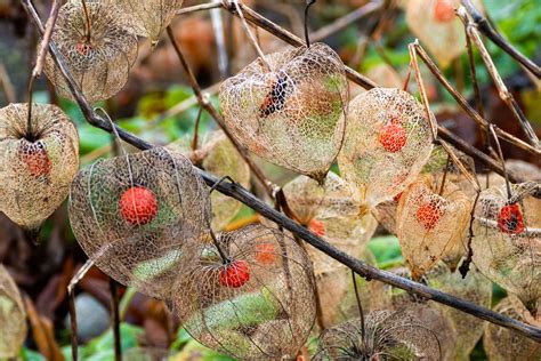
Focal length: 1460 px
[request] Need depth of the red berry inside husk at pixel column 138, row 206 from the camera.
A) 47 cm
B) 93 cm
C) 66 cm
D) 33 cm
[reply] A
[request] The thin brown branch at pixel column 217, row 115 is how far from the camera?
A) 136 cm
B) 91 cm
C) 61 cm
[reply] C
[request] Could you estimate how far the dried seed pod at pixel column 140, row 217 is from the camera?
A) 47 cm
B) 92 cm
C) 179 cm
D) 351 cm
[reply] A
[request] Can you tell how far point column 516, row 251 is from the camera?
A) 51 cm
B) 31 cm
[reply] A
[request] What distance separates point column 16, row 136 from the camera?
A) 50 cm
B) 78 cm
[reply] A
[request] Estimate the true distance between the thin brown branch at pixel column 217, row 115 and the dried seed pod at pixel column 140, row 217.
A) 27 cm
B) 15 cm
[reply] B
